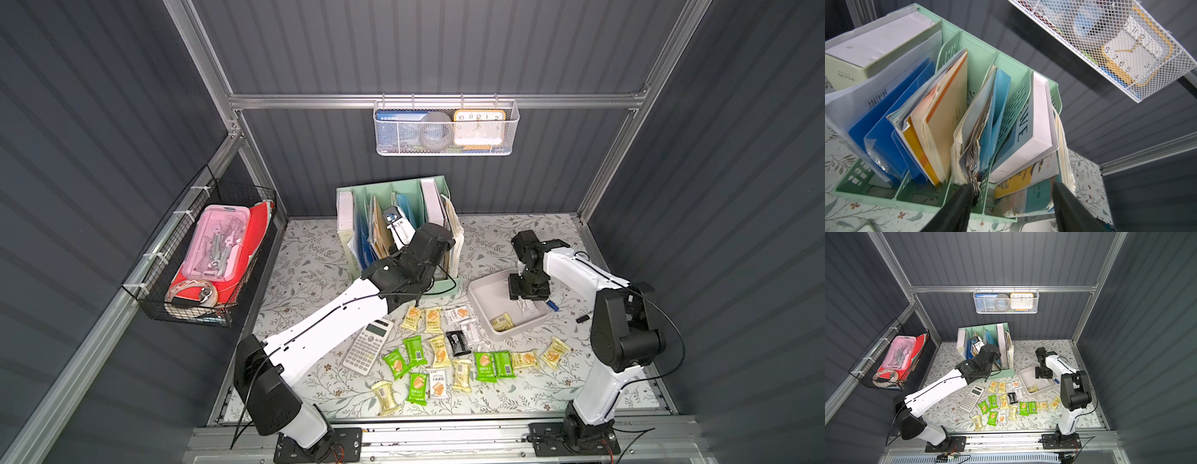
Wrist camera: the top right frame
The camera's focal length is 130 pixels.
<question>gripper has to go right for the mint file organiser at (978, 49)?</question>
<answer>no</answer>
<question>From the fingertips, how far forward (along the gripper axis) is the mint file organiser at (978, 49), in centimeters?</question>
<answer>Close to 24.8 cm.</answer>
